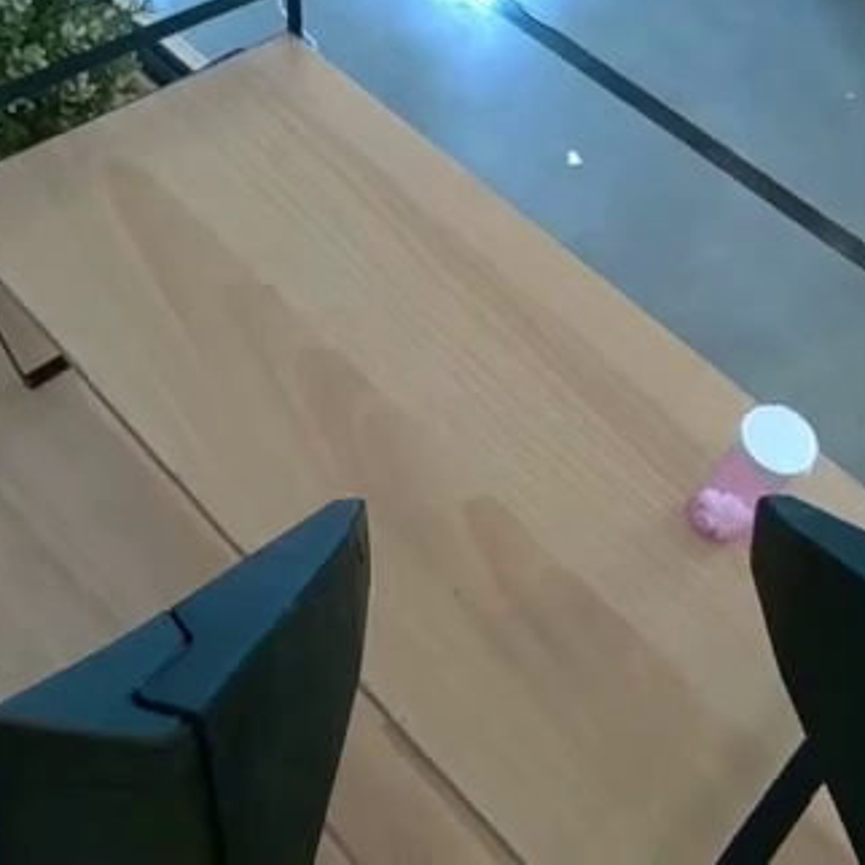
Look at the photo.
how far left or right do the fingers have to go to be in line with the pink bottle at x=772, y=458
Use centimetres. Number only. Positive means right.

7.9

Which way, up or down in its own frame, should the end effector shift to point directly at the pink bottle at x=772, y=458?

down

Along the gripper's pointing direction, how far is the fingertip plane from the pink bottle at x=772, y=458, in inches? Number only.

6.3

